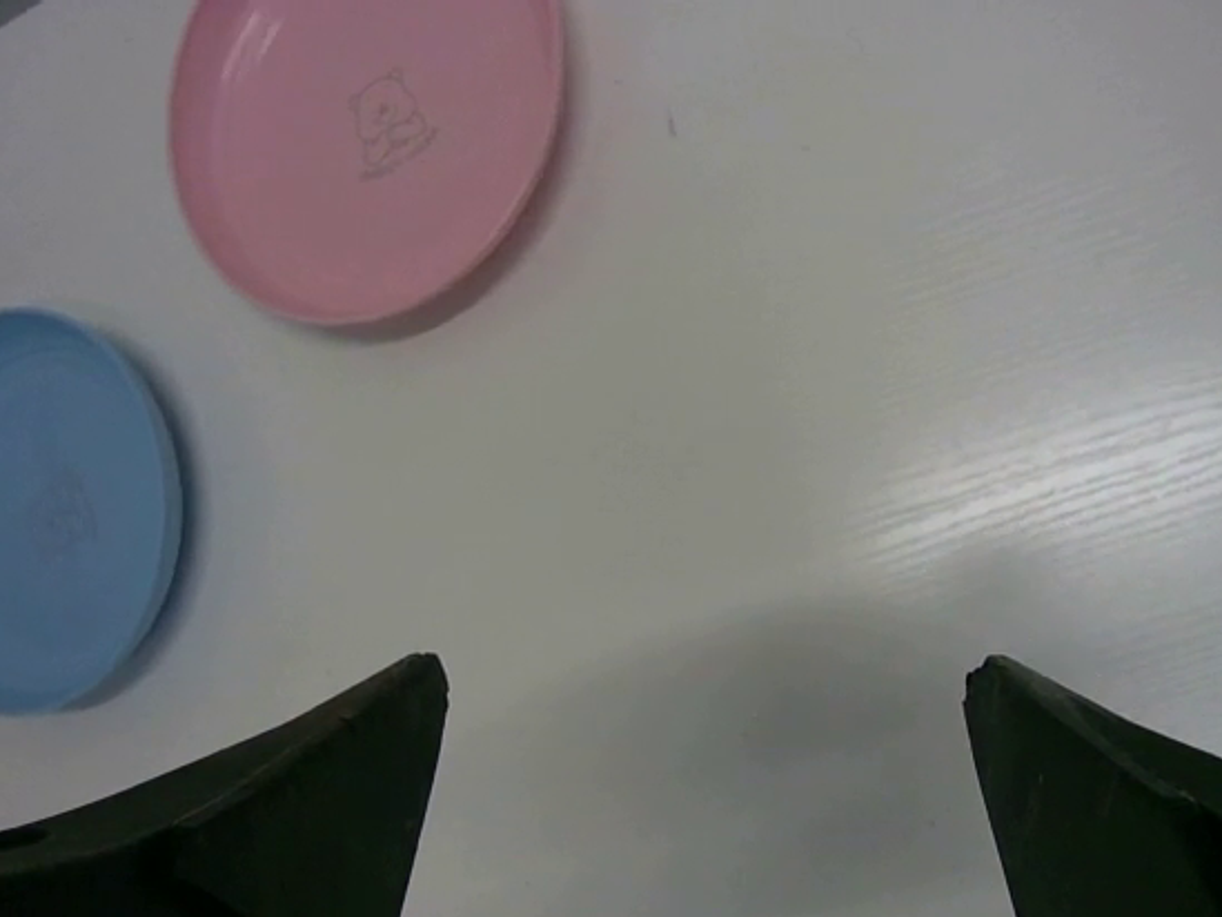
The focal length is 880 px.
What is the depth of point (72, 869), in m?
0.064
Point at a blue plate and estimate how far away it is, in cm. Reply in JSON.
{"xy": [87, 499], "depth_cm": 43.9}
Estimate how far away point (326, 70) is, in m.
0.400
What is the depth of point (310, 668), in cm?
40.1
